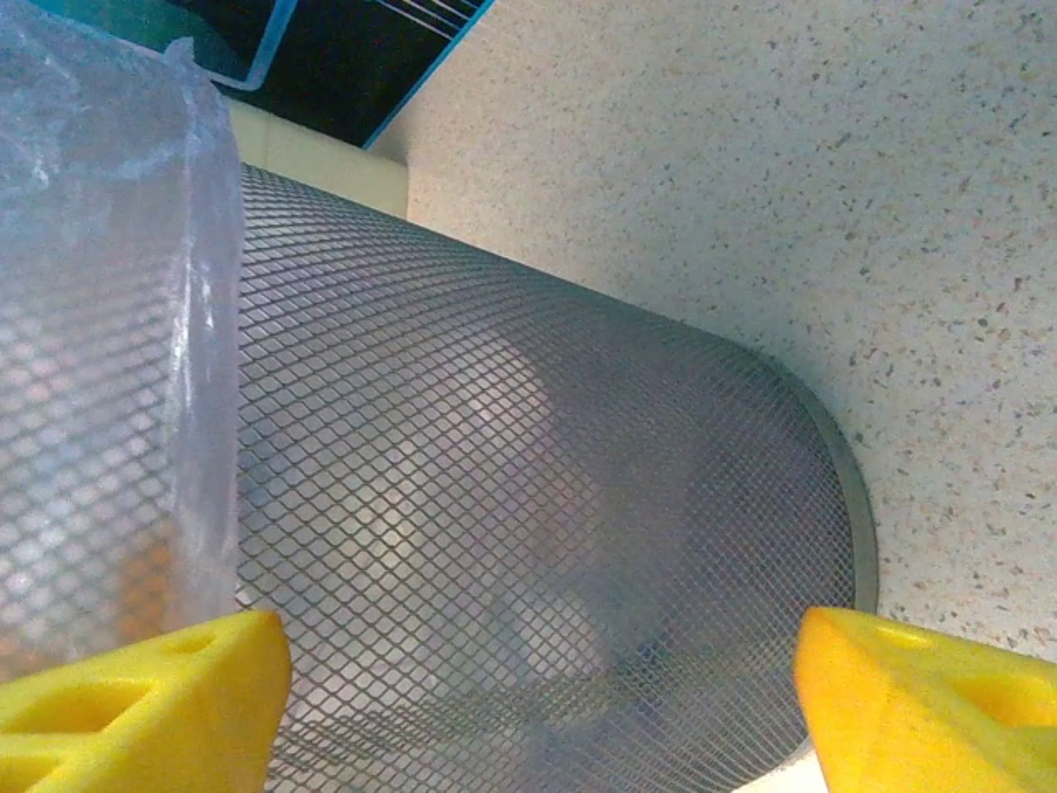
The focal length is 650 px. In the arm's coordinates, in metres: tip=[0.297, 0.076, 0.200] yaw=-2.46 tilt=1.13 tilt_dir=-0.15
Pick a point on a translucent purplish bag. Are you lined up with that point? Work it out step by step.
Translucent purplish bag: at (99, 298)
Where the gripper would land if lowered vertically: (1046, 606)
Offset right in the image: about -0.040 m
Offset up in the image: about 0.054 m
Image right, in the arm's axes = (cos(yaw), sin(yaw)) = (cos(-2.46), sin(-2.46)) = (-0.777, -0.630)
Image up, in the arm's axes = (-sin(yaw), cos(yaw)) = (0.630, -0.777)
Move = offset right * image right + offset up * image up = -0.040 * (-0.777, -0.630) + 0.054 * (0.630, -0.777) = (0.065, -0.017) m
Target = tip + move = (0.297, 0.076) + (0.065, -0.017) = (0.362, 0.059) m
Distance to move = sqrt(0.065^2 + (-0.017)^2) = 0.067 m
Lined up (within 0.02 m)? 0.067 >= 0.02, so no
